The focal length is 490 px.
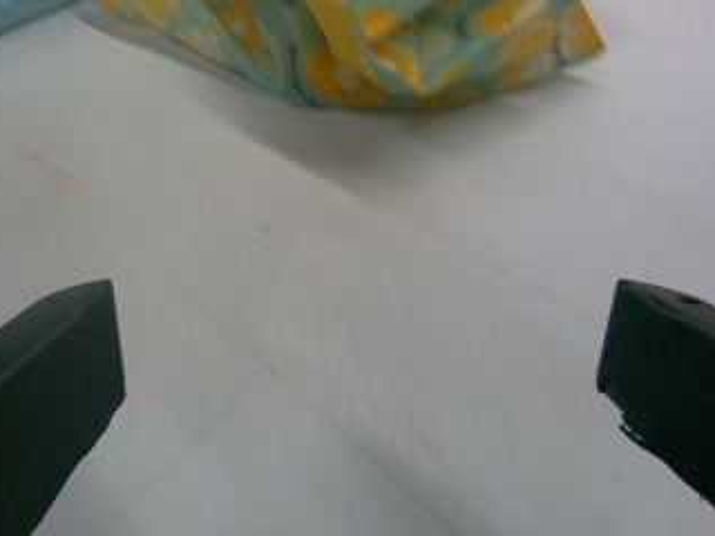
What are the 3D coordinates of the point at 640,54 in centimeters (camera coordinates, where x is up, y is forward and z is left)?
(12.8, 30.5, -16.8)

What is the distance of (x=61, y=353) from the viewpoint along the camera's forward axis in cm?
6.7

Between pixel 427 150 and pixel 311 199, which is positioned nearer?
pixel 311 199

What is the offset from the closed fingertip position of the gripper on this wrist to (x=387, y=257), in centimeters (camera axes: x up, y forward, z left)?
(1.1, 9.2, -1.3)

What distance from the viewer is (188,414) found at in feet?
0.53

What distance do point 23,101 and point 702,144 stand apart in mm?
374

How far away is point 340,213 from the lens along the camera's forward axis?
22.0 cm

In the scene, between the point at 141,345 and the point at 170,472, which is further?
the point at 141,345

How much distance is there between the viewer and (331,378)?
6.75 inches

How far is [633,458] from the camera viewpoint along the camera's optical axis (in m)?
0.16

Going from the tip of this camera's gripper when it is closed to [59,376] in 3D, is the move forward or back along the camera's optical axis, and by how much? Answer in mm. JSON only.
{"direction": "back", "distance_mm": 46}

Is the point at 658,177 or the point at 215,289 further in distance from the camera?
the point at 658,177

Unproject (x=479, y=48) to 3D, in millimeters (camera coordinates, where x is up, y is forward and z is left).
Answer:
(97, 218, -53)

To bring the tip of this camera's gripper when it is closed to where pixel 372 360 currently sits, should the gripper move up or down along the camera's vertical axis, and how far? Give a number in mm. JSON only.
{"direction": "down", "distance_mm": 27}

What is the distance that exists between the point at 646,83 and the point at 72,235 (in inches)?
12.32

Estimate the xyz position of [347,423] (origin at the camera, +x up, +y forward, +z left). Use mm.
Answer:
(-52, 162, 4)

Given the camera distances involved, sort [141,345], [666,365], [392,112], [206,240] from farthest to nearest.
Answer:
[392,112], [206,240], [141,345], [666,365]

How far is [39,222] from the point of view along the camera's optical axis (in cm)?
21.6

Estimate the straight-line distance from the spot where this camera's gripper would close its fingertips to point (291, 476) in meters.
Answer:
0.07

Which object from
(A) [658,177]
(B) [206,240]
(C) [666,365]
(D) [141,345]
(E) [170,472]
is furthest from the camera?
(A) [658,177]

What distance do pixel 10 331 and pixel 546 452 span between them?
0.496ft

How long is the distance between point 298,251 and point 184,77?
0.528 ft

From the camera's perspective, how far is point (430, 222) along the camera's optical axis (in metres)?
0.22

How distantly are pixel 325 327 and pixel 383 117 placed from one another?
0.13 m

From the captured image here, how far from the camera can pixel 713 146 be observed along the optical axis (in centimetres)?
25.2

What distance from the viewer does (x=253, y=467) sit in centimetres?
15.2

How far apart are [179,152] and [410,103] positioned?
0.13m
